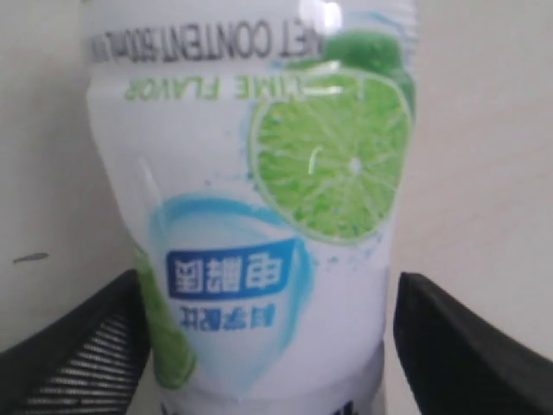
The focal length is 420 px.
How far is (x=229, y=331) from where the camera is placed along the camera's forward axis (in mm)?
79

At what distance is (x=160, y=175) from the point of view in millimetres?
71

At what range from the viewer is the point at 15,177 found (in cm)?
14.6

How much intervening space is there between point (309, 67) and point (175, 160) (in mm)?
26

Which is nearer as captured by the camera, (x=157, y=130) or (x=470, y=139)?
(x=157, y=130)

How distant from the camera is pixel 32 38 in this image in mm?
134

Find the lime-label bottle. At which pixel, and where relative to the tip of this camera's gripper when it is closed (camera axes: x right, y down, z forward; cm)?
[259, 173], offset (-0.4, -3.4, -5.0)

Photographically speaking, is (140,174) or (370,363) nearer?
(140,174)

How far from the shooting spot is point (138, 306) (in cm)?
10.5

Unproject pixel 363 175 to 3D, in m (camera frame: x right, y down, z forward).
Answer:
(0.016, -0.002, 0.077)

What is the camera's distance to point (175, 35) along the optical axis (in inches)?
2.57

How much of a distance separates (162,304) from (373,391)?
0.176ft

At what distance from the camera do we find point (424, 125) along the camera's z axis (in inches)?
5.18

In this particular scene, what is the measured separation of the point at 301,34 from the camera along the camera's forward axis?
0.219ft

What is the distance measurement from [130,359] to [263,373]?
0.039 m

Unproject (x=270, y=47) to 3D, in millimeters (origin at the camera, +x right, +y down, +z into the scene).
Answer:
(-1, -22, 67)

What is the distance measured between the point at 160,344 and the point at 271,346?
2.4 cm

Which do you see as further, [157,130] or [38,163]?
[38,163]
